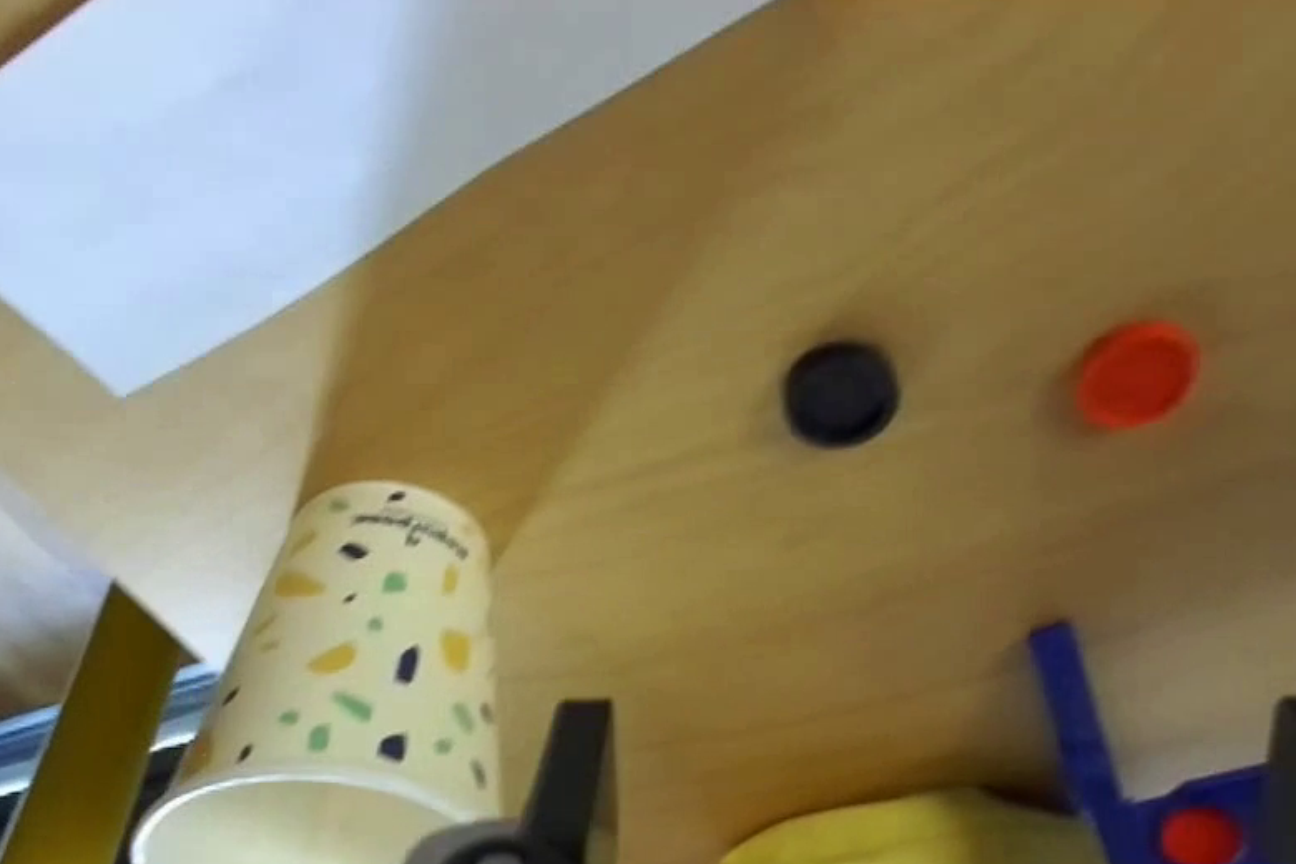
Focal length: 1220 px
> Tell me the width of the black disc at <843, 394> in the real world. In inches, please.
1.2 in.
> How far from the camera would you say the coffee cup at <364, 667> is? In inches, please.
11.6 in.
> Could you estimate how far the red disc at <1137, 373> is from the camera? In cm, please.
32.7 cm.
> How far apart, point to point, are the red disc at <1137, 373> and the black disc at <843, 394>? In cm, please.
7.9 cm.
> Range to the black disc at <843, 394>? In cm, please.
32.5 cm.
